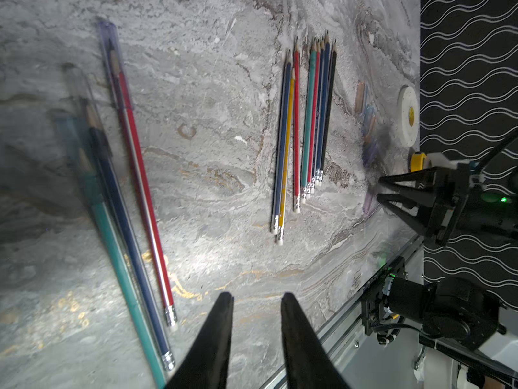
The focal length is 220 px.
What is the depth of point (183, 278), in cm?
16.8
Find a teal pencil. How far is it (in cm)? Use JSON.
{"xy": [312, 64], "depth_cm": 25.9}
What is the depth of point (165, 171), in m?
0.157
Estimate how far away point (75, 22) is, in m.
0.123
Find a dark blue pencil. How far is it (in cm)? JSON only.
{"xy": [288, 64], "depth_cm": 23.6}
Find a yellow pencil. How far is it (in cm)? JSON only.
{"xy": [288, 133], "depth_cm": 23.6}
